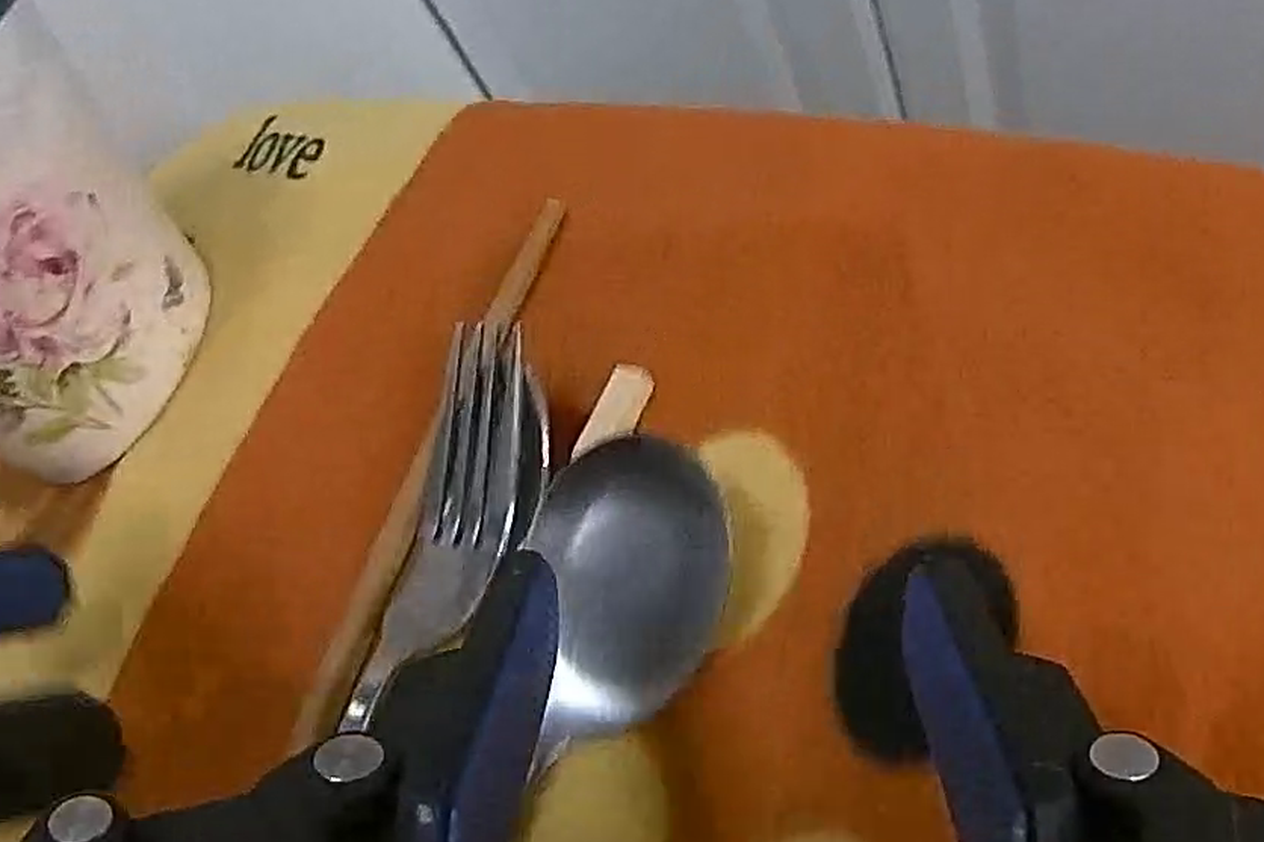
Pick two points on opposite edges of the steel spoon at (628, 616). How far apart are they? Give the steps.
Physical span ≈ 4.7 cm
Opposite edges: (624, 436), (631, 727)
Apparent span = √((631 - 624)² + (727 - 436)²) = 291 px
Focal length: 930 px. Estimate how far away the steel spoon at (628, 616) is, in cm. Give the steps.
Depth = focal length × physical span / apparent span = 930 × 4.7 / 291 = 15.0 cm
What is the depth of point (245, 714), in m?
0.166
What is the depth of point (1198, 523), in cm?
12.9
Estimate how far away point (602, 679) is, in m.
0.138
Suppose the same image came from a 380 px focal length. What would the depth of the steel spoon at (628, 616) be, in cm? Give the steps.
Depth = focal length × physical span / apparent span = 380 × 4.7 / 291 = 6.1 cm
